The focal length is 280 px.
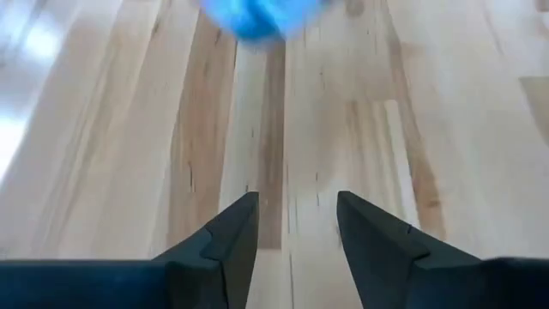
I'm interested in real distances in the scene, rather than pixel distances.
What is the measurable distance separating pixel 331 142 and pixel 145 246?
0.148m

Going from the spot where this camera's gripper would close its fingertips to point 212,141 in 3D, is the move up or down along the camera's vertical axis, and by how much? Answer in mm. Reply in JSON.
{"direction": "up", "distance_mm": 31}

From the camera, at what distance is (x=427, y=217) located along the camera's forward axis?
0.178m

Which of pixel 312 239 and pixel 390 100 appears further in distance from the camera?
pixel 390 100

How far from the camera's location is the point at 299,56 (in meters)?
0.242

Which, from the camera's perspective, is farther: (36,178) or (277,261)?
(36,178)

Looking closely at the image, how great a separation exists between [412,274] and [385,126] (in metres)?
0.164

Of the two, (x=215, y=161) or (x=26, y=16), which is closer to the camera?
(x=215, y=161)

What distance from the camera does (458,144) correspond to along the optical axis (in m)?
0.196

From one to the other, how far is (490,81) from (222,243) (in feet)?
0.815

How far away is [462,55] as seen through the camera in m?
0.228

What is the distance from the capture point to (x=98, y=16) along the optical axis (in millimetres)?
285

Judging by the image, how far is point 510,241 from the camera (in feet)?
0.551

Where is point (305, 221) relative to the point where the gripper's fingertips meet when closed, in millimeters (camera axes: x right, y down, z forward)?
(9, 23, 73)

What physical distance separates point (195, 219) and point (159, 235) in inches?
1.00

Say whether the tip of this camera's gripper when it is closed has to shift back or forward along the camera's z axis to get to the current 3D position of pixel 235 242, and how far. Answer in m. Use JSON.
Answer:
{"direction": "back", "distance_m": 0.043}

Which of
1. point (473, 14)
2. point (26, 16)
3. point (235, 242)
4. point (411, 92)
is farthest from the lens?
point (26, 16)

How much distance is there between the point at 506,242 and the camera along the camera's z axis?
16.8 centimetres

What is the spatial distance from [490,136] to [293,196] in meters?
0.147

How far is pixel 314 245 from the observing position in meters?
0.176

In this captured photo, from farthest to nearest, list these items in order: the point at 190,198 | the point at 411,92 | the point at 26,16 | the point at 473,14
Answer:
the point at 26,16 > the point at 473,14 > the point at 411,92 > the point at 190,198

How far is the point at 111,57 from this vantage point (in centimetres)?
25.9

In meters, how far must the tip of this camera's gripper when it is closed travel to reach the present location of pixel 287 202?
0.080

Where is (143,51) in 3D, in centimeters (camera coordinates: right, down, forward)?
(-12.5, -9.9, 25.9)

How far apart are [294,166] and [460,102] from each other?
0.137 metres

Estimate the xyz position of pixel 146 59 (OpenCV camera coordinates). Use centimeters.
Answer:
(-12.0, -9.0, 25.4)

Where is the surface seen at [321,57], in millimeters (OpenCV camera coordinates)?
(39, -85, 239)
